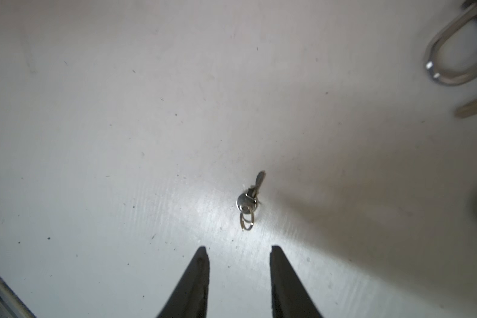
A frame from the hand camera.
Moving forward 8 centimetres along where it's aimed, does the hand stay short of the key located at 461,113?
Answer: No.
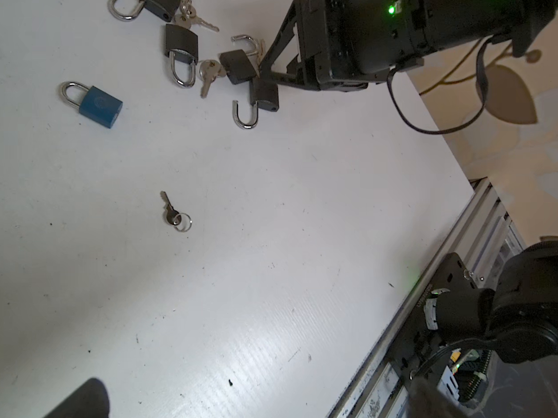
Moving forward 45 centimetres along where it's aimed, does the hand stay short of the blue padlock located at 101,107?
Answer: No.
